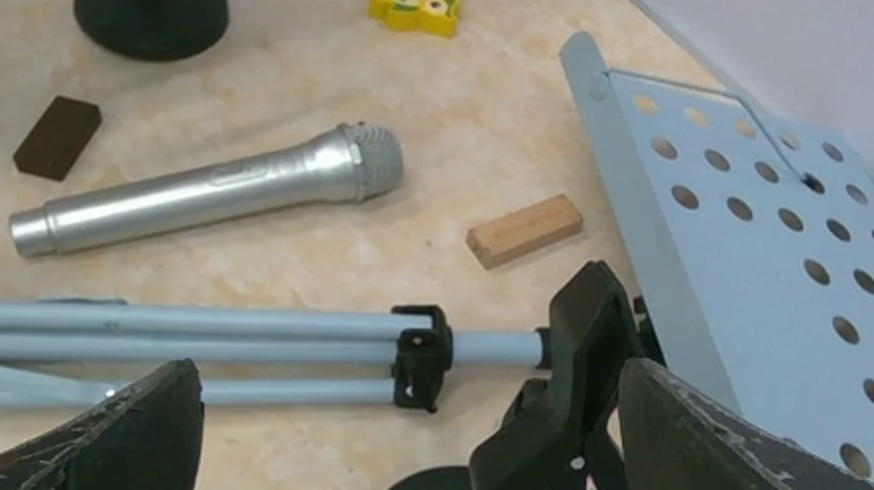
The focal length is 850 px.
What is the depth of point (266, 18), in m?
0.65
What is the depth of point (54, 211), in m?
0.48
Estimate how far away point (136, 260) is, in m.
0.50
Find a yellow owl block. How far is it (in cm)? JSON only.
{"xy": [412, 0], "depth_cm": 66.1}
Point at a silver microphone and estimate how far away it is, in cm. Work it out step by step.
Position in the image: (343, 168)
Edges: (16, 246), (400, 150)
Apparent span = sqrt((400 - 16)^2 + (246 - 150)^2) = 396 px
True span ≈ 23.0 cm
Distance = focal length * true span / apparent span = 850 * 23.0 / 396 = 49.4 cm
